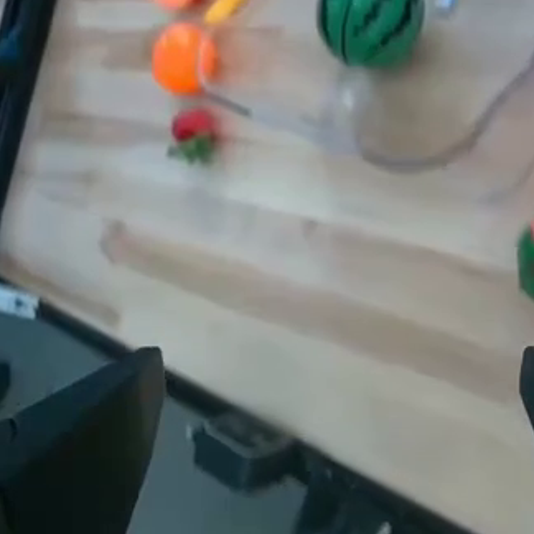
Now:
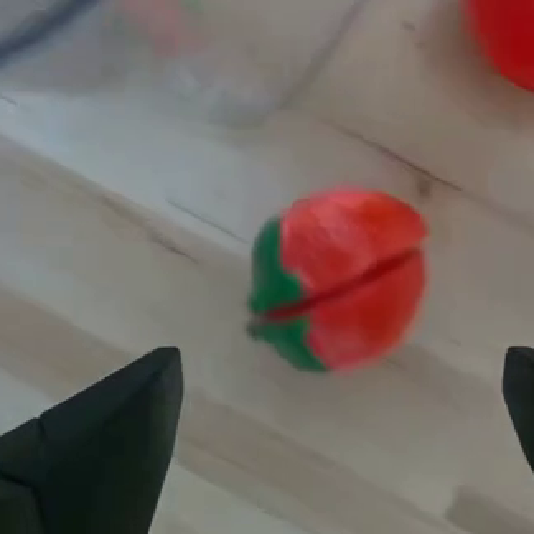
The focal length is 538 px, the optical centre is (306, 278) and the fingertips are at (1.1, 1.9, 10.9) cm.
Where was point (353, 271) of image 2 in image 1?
out of view
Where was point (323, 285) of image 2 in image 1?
out of view
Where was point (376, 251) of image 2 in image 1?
out of view
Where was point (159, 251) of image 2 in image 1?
[465, 276]
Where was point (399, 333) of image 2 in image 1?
out of view
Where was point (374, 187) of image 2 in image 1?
out of view
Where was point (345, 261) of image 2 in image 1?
out of view
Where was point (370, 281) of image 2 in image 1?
out of view
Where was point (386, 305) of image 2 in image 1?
out of view
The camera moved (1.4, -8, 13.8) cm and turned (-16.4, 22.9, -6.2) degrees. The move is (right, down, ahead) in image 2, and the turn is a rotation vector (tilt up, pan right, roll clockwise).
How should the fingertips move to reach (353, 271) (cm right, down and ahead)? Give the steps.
Match in image 1: out of view, so can't triangulate
Depth by eye: about 11.7 cm
Right of the camera = (x - centre x) * depth / focal length = (353 - 306) * 11.7 / 538 = 1.0 cm
Down from the camera = (y - centre y) * depth / focal length = (271 - 278) * 11.7 / 538 = -0.2 cm
Offset = (right, down, depth) - fingertips = (1.0, -0.2, 11.7) - (1.1, 1.9, 10.9) = (-0.1, -2.1, 0.8) cm
Between the fingers? maybe
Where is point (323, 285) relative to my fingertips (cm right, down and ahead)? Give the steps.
Match in image 1: out of view, so can't triangulate
Depth by eye: about 11.6 cm
Right of the camera = (x - centre x) * depth / focal length = (323 - 306) * 11.6 / 538 = 0.4 cm
Down from the camera = (y - centre y) * depth / focal length = (285 - 278) * 11.6 / 538 = 0.2 cm
Offset = (right, down, depth) - fingertips = (0.4, 0.2, 11.6) - (1.1, 1.9, 10.9) = (-0.7, -1.7, 0.7) cm
Between the fingers? maybe
